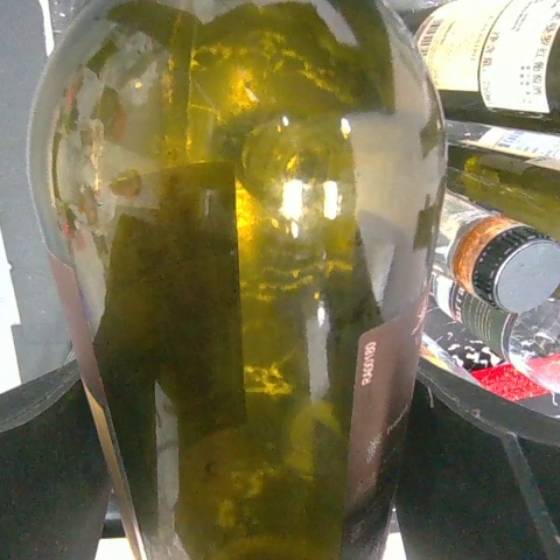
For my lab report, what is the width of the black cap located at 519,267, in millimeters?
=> ~29 millimeters
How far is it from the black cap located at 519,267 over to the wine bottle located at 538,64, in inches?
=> ~4.8 inches
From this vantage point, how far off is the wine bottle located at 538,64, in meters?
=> ~0.206 meters
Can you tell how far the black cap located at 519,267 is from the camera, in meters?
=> ~0.144 meters
